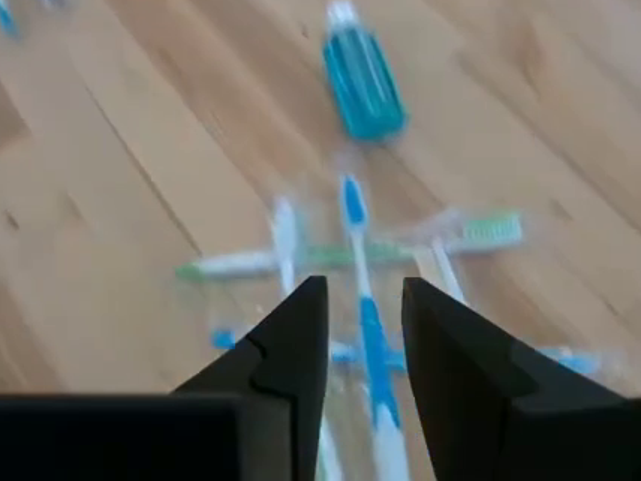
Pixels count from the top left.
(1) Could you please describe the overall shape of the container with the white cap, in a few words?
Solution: Elongated, with a narrow neck
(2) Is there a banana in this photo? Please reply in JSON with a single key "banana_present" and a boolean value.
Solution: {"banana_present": false}
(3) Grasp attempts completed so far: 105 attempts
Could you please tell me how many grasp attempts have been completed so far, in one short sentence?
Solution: So far, 105 grasp attempts have been completed.
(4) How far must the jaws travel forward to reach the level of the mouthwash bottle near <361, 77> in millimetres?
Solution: It's 201 mm.
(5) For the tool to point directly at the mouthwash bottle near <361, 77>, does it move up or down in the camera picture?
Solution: It's up.
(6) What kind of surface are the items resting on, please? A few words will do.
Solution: A light wooden surface
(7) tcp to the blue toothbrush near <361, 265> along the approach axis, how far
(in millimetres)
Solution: 138 mm ahead.
